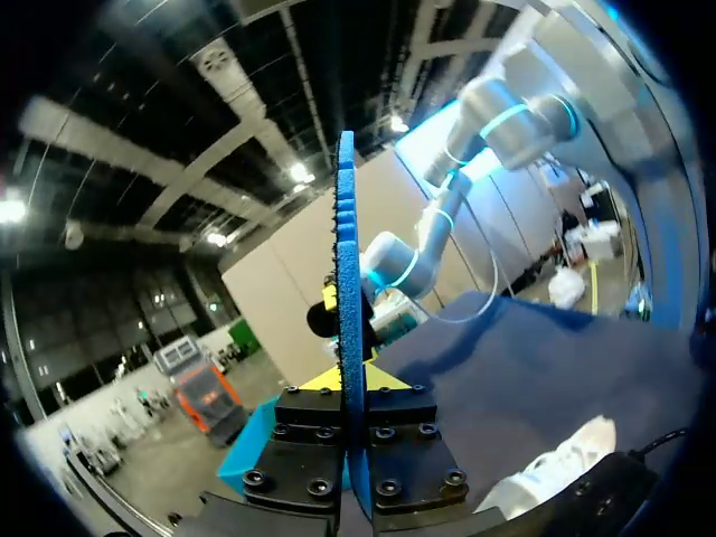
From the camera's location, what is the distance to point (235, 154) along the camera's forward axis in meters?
4.890

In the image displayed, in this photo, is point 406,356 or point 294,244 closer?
point 406,356

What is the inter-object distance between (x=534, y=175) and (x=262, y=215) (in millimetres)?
7009

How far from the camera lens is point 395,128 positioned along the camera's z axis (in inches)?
240.16

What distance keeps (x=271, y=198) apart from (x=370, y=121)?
387.8cm

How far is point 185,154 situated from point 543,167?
6430mm

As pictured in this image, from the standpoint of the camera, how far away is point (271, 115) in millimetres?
4211

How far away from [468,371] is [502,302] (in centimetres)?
34.0

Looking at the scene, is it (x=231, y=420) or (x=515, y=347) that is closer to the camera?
(x=515, y=347)

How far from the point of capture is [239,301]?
8.320 feet

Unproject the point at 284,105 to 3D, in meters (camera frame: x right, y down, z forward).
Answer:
(-1.582, -3.743, 4.108)

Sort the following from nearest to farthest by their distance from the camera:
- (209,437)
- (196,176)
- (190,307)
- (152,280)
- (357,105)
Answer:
(209,437) → (196,176) → (357,105) → (152,280) → (190,307)

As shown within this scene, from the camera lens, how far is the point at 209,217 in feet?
20.575

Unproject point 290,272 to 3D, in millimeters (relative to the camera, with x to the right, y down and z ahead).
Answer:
(-695, -19, 2444)

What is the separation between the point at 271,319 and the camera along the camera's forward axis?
2517 millimetres

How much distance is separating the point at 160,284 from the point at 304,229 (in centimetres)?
704.2

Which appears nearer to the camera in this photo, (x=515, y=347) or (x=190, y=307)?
(x=515, y=347)

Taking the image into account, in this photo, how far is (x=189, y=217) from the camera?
19.277 ft

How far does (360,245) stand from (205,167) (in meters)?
4.470

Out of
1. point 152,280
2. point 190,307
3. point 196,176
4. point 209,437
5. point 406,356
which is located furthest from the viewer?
point 190,307

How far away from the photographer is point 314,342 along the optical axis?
8.223 ft

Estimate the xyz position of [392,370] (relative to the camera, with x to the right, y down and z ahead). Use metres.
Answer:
(0.126, 0.338, 0.773)

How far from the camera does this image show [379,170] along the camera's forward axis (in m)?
2.109
